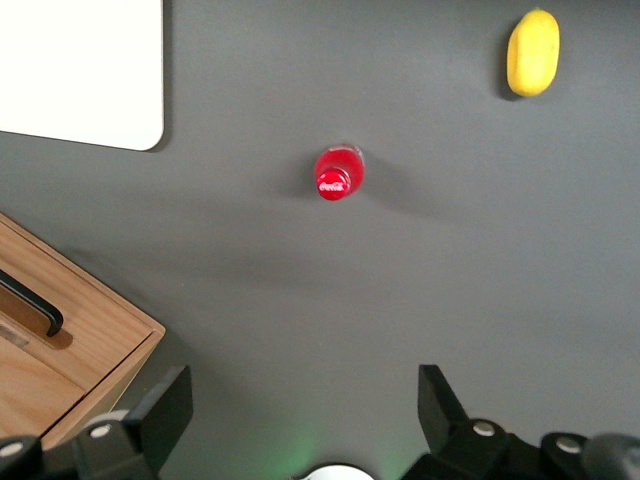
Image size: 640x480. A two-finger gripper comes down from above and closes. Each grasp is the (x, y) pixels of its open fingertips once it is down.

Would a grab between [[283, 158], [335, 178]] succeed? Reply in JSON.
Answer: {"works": false, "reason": "finger_hits_object"}

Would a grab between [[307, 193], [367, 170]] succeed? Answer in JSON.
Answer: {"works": true}

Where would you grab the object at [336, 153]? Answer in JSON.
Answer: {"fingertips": [[309, 163], [362, 182]]}

